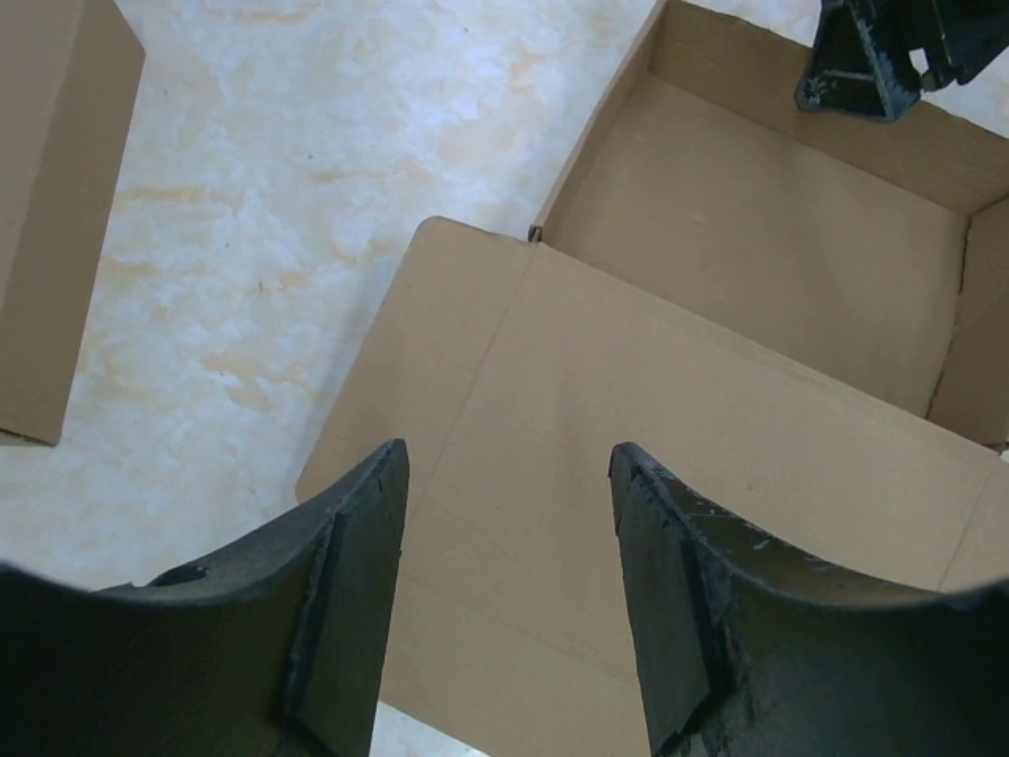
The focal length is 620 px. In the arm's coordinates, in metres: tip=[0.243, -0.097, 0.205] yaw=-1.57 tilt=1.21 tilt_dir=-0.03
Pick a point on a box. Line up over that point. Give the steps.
Box: pixel (71, 55)
Where the gripper would land: (497, 525)
Gap right in the picture ≈ -0.232 m
Gap up in the picture ≈ 0.241 m
Picture right, in the arm's axes = (cos(yaw), sin(yaw)) = (cos(-1.57), sin(-1.57)) = (0.001, -1.000)
Picture up, in the arm's axes = (-sin(yaw), cos(yaw)) = (1.000, 0.001)
Move = gap right * picture right + gap up * picture up = -0.232 * (0.001, -1.000) + 0.241 * (1.000, 0.001) = (0.241, 0.232) m
New position = tip + move = (0.243, -0.097) + (0.241, 0.232) = (0.484, 0.135) m
Distance to move = sqrt(0.241^2 + 0.232^2) = 0.335 m
Lined up before moving (within 0.02 m)? 0.335 >= 0.02, so no
